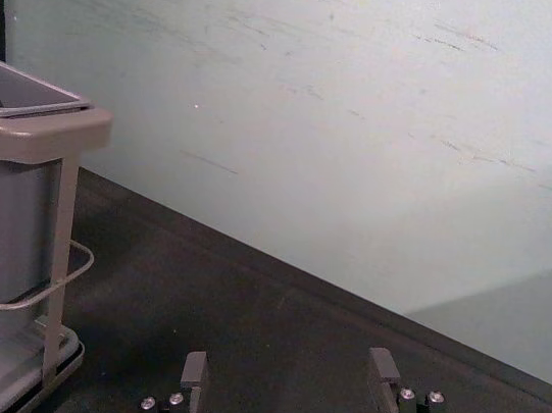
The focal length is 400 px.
In this picture, how far from the camera is point (224,279)? Use cm. Leave out the unit.

37

Kindly provide the distance between point (389,331) and point (525,235). Use cm. Leave out the unit.

40

Point (196,127) — depth? Use cm. Leave out the unit.

73

